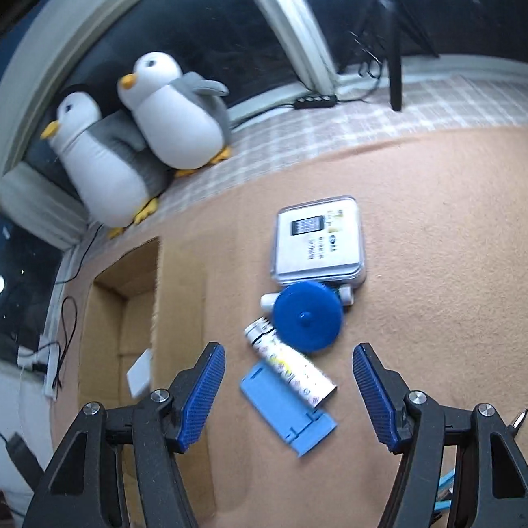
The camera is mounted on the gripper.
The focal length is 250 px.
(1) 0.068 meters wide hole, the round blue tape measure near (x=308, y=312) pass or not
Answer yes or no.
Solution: yes
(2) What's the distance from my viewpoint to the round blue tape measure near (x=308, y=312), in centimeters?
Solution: about 16.9 centimeters
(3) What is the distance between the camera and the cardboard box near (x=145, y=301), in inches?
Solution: about 10.8 inches
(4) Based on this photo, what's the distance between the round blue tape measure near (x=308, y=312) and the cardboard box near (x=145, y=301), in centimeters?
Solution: about 21.7 centimeters
